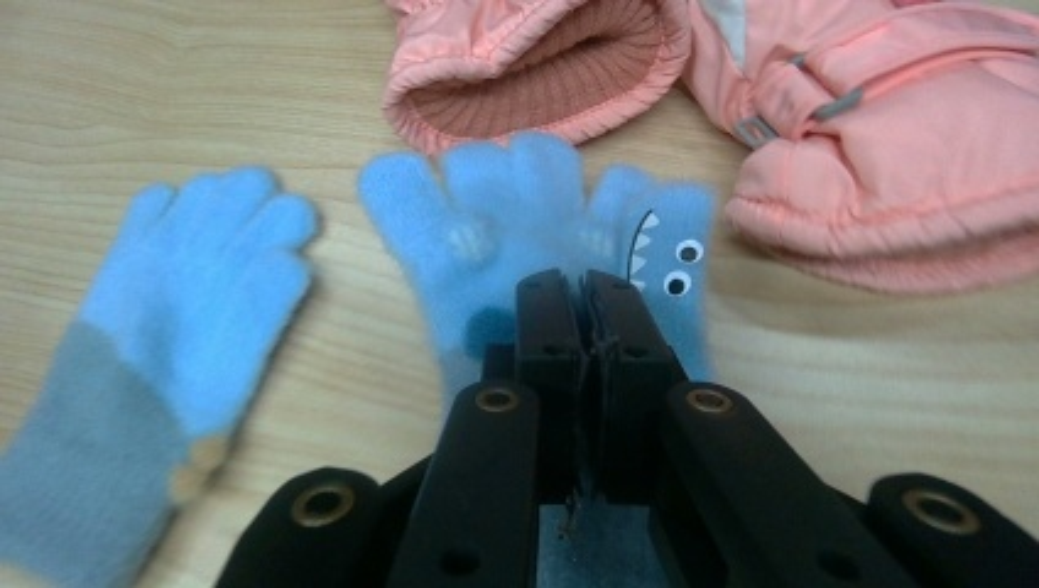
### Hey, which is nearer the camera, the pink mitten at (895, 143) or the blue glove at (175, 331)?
The pink mitten

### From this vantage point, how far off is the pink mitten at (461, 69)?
6.0 inches

